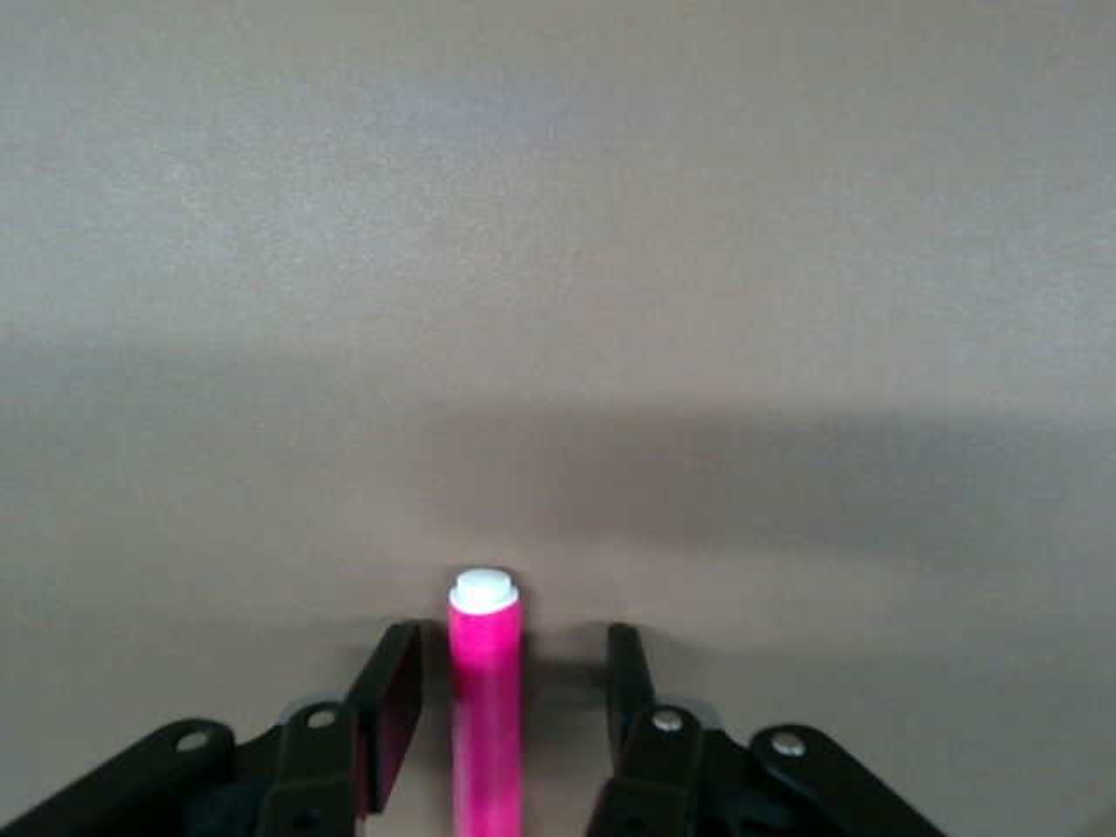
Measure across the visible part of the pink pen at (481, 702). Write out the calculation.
Real size ≈ 1.5 cm
Edge pixels: (454, 702), (520, 702)
Size in the image = 520 - 454 = 66 px
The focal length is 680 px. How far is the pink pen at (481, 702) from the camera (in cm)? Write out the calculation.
Depth = focal length · real size / size in the image = 680 · 1.5 / 66 = 15.5 cm
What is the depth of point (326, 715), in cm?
11.7
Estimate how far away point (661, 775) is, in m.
0.10
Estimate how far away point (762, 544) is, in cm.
15.2
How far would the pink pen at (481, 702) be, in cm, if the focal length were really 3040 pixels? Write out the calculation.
Depth = focal length · real size / size in the image = 3040 · 1.5 / 66 = 69.1 cm
